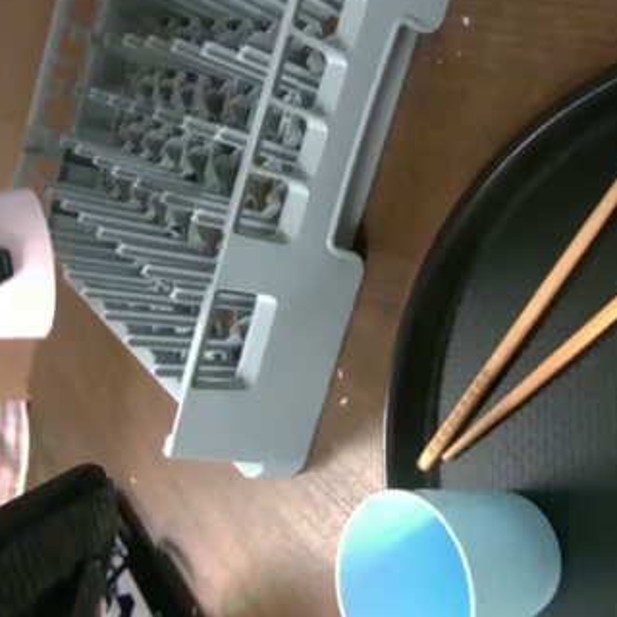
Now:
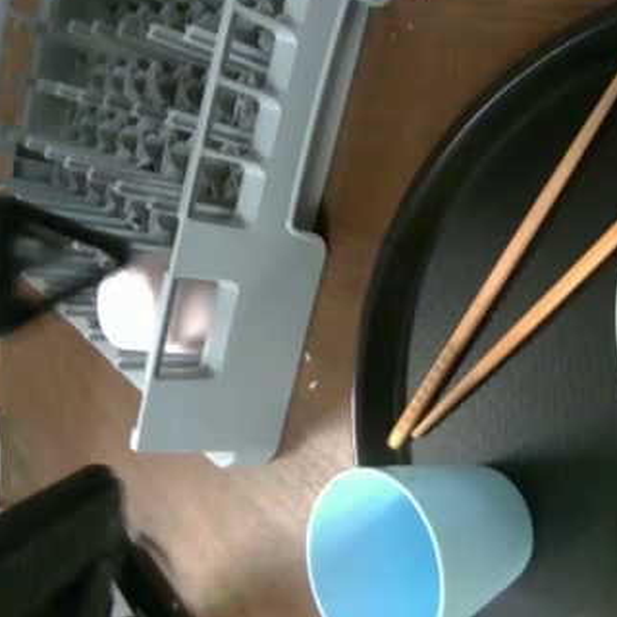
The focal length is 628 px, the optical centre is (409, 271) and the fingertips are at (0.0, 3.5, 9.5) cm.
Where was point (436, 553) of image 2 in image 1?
[468, 577]
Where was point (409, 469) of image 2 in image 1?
[441, 493]
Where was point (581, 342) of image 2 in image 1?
out of view
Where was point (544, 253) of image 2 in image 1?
[585, 283]
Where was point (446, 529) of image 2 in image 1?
[477, 554]
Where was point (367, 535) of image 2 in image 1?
[398, 555]
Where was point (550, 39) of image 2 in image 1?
[600, 74]
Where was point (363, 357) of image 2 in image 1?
[396, 380]
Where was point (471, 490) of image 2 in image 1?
[502, 518]
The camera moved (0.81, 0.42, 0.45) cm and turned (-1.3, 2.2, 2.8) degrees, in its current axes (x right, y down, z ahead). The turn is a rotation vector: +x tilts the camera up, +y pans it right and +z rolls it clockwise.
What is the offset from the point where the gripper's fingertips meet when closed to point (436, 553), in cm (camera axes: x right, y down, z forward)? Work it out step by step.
In image 1: (468, 577)
Lens distortion: small
With the camera's turn undone = (468, 577) rotated by (1.3, -2.2, -2.8) degrees = (458, 556)
Shift in x = 458 - 436 = 22 px
Pixels from centre = 458 - 409 = 49 px
Depth = (focal length * move right - pixels from centre * move ahead) / shift = (628 * 0.81 - 49 * 0.45) / 22 = (508.68 - 22.05) / 22 = 486.63 / 22 = 22.1 cm
Right of the camera = (x - centre x) * depth / focal length = (436 - 409) * 22.1 / 628 = 1.0 cm
Down from the camera = (y - centre y) * depth / focal length = (553 - 271) * 22.1 / 628 = 9.9 cm
From the fingertips = (right, down, depth) - fingertips = (1.0, 9.9, 22.1) - (0.0, 3.5, 9.5) = (1.0, 6.4, 12.6) cm
Between the fingers? no
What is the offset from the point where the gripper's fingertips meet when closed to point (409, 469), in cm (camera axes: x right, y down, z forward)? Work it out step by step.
In image 1: (441, 493)
Lens distortion: small
With the camera's turn undone = (441, 493) rotated by (1.3, -2.2, -2.8) degrees = (427, 476)
Shift in x = 427 - 409 = 18 px
Pixels from centre = 427 - 409 = 18 px
Depth = (focal length * move right - pixels from centre * move ahead) / shift = (628 * 0.81 - 18 * 0.45) / 18 = (508.68 - 8.1) / 18 = 500.58 / 18 = 27.8 cm
Right of the camera = (x - centre x) * depth / focal length = (409 - 409) * 27.8 / 628 = 0.0 cm
Down from the camera = (y - centre y) * depth / focal length = (469 - 271) * 27.8 / 628 = 8.8 cm
From the fingertips = (right, down, depth) - fingertips = (0.0, 8.8, 27.8) - (0.0, 3.5, 9.5) = (0.0, 5.3, 18.3) cm
Between the fingers? no
